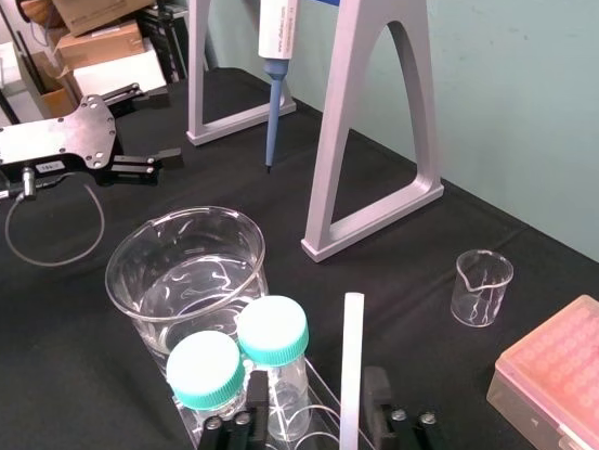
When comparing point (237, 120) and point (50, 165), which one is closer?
point (50, 165)

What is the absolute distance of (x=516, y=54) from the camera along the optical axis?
62.0 centimetres

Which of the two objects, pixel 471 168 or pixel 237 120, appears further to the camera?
pixel 471 168

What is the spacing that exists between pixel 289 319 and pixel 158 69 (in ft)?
5.201

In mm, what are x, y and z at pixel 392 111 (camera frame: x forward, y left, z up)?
(889, -191, 234)

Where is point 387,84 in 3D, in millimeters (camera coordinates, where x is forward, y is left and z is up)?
(863, -175, 281)

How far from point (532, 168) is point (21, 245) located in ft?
2.356

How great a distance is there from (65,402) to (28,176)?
0.184 metres

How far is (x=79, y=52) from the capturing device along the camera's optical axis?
4.921 feet

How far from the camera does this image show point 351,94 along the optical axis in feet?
1.040

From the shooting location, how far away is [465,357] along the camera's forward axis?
1.024 feet

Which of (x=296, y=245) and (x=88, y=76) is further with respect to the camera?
(x=88, y=76)

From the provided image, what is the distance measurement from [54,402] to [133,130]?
0.430 metres

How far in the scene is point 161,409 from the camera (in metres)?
0.300

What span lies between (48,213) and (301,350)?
42.8 cm

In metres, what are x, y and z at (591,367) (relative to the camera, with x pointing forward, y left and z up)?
(0.246, -0.169, -0.082)

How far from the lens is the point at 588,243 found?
2.162 ft

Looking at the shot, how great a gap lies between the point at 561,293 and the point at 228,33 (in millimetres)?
1367

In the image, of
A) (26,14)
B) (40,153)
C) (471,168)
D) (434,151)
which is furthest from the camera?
(26,14)

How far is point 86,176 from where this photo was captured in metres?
0.552

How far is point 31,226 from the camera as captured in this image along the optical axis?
48.3 centimetres

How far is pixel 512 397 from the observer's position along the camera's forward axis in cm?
25.8

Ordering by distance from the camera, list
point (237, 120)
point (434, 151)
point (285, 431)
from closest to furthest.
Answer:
point (285, 431), point (434, 151), point (237, 120)
